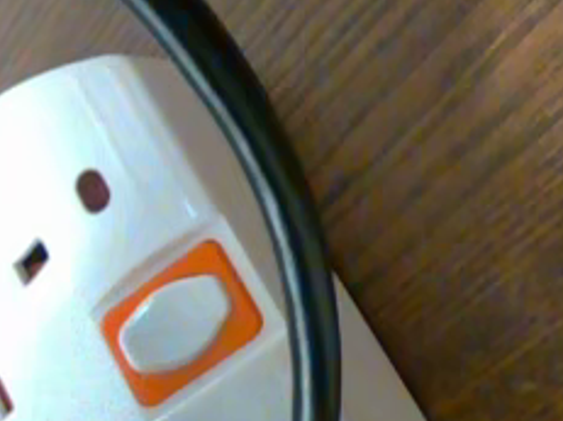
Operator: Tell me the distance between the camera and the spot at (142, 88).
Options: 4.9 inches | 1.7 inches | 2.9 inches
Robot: 4.9 inches
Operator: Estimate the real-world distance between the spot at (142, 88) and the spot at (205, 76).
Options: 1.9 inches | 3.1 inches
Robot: 1.9 inches
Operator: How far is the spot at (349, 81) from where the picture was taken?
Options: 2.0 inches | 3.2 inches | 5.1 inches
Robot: 5.1 inches
